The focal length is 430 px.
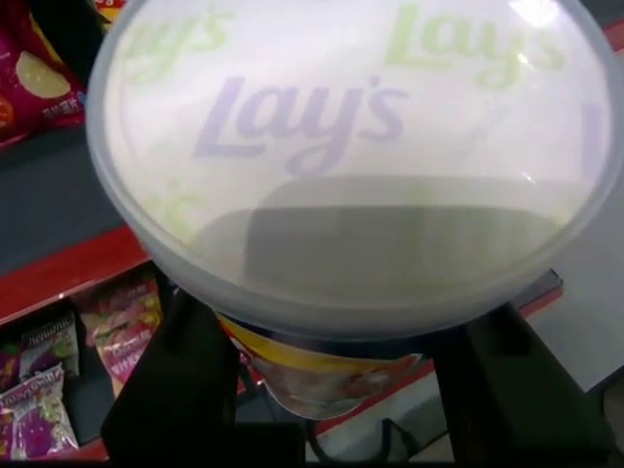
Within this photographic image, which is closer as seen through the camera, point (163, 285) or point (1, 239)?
point (1, 239)

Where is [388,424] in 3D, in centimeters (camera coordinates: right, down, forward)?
(19.4, 48.1, 107.0)

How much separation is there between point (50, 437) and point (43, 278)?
434 mm

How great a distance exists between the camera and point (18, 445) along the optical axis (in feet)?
2.072

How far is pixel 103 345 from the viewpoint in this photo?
2.292ft

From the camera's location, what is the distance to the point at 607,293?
1341mm

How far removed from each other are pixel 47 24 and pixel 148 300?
18.01 inches

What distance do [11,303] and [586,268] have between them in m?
1.509

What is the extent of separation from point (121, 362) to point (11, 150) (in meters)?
0.382

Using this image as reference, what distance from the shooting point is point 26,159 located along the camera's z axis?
44.1cm

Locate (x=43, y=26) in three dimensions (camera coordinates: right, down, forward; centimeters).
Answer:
(-31.9, -24.6, 49.4)

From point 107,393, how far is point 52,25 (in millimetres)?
550

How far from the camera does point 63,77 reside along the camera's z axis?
17.55 inches

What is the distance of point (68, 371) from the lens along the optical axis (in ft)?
2.303

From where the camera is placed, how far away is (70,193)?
1.287ft

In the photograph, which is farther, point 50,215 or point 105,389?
point 105,389

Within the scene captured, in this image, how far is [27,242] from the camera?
360 mm

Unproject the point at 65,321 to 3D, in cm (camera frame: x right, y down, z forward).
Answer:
(-45.6, 16.2, 76.9)

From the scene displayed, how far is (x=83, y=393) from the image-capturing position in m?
0.693

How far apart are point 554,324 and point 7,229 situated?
1.391 metres
